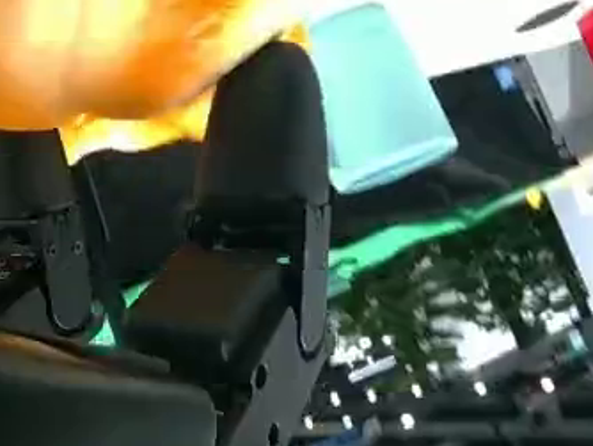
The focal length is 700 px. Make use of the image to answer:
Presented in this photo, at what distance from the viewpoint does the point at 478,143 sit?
3.388ft

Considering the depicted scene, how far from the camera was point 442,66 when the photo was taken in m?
0.63

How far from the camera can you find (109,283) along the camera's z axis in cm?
79.2

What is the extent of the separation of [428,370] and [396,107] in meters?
4.24

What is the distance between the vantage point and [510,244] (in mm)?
4285

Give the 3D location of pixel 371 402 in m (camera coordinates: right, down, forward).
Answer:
(0.475, 1.155, 4.552)

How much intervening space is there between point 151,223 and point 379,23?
1.557 feet

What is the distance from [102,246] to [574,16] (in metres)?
0.54

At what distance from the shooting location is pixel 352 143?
410mm

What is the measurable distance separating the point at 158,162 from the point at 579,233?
1.92 meters

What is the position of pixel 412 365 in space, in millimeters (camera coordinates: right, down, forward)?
(722, 898, 4493)

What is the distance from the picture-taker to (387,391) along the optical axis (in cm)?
453.6

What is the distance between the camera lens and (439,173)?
100.5 cm

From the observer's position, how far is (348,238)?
3.084ft

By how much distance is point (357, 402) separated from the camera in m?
4.56

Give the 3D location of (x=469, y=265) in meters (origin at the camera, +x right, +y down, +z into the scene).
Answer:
(1.057, 0.264, 4.436)

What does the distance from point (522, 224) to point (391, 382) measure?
127.6 centimetres
